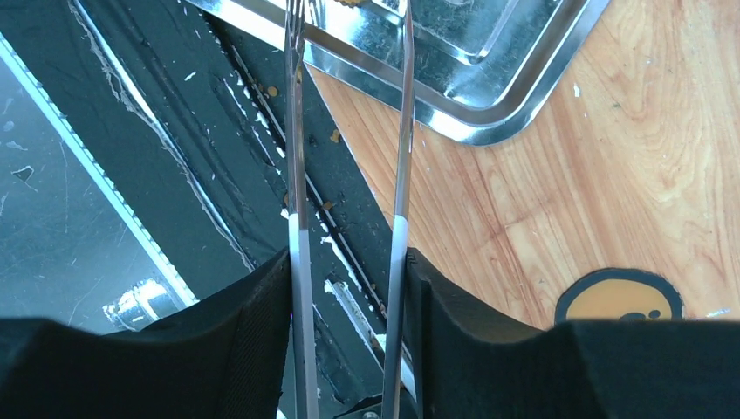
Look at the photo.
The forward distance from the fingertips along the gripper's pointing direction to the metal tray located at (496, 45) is 127mm.
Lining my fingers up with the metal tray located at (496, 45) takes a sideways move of 80mm right.
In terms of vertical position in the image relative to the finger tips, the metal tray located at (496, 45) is further up.
